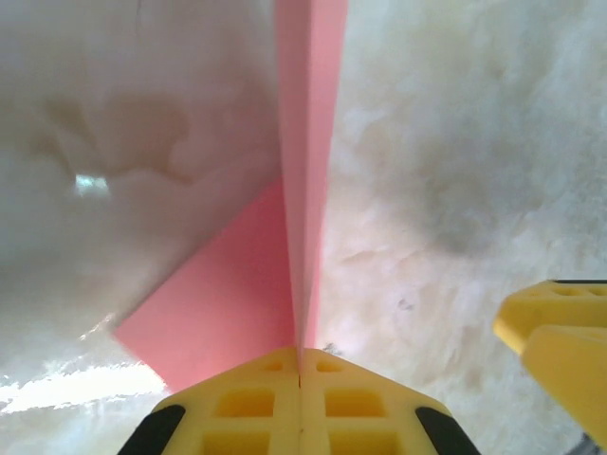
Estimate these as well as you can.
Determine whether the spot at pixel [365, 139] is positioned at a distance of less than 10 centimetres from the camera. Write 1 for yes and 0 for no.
0

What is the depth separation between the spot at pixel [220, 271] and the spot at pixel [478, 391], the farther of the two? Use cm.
14.5 centimetres

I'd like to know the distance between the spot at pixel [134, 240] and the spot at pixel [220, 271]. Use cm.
3.3 centimetres

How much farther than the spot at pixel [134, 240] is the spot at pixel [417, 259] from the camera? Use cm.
9.0 centimetres

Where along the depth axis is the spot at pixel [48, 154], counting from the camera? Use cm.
10.1 centimetres

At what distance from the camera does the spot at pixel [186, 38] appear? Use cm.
11.7 centimetres

